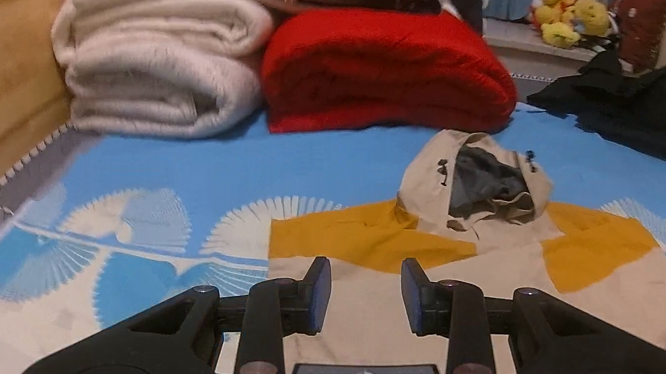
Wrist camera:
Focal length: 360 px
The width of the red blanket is 9.9 inches.
